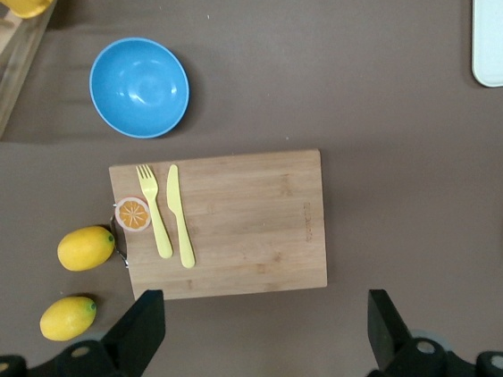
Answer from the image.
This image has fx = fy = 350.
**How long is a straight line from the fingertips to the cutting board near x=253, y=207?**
0.396 m

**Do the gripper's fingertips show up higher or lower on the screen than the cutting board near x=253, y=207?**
lower

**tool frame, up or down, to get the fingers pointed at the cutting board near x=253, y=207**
down

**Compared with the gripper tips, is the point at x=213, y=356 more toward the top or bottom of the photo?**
bottom

